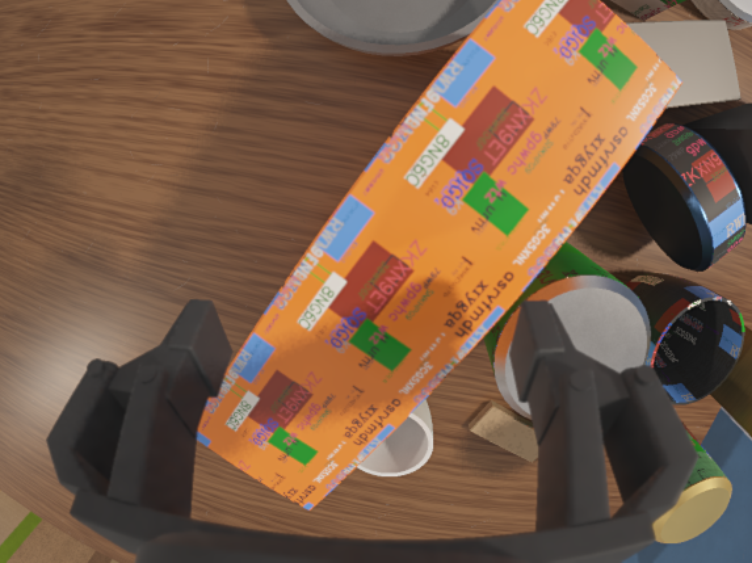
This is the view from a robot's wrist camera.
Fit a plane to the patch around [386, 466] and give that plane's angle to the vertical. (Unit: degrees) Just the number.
3

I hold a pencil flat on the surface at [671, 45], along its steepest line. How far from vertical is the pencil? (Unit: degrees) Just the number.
90

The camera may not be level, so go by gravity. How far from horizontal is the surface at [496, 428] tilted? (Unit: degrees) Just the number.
0

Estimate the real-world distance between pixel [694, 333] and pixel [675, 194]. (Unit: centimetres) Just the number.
12.3

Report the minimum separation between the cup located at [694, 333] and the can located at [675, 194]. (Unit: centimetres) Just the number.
0.7

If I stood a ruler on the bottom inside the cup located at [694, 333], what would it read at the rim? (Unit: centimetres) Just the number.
6.8

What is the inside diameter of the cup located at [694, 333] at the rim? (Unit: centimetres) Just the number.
6.6

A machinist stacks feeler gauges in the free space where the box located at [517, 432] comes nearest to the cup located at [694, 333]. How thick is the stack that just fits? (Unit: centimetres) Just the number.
9.0

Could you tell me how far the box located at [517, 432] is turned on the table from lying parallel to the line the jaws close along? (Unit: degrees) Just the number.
34

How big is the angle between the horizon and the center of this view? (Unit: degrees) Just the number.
71

